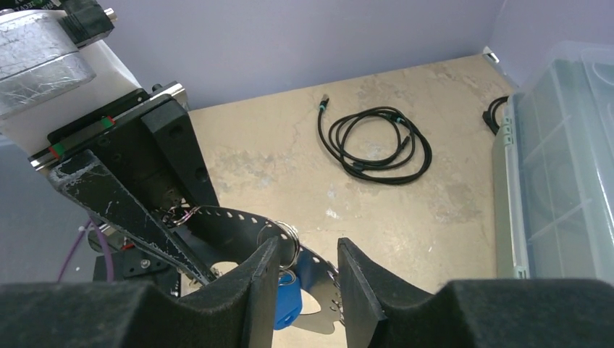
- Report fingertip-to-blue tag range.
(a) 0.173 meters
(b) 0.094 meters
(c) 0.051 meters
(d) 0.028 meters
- (c)
